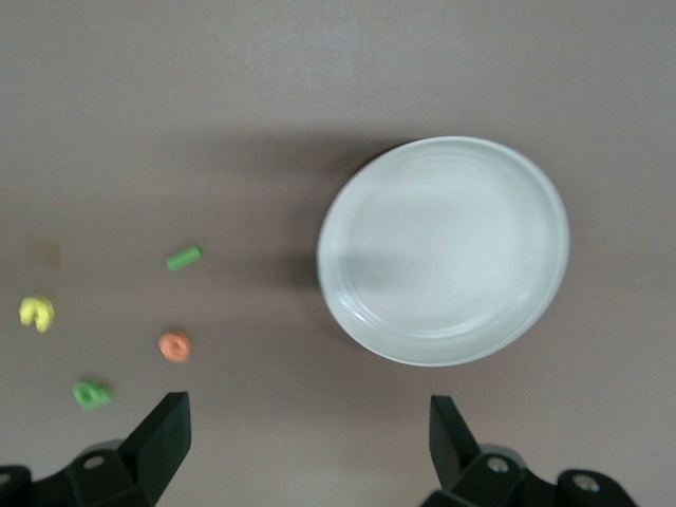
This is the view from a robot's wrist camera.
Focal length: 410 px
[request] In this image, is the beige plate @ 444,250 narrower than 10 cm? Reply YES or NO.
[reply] NO
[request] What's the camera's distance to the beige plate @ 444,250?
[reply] 34.7 cm
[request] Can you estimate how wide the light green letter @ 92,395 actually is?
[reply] 3.6 cm
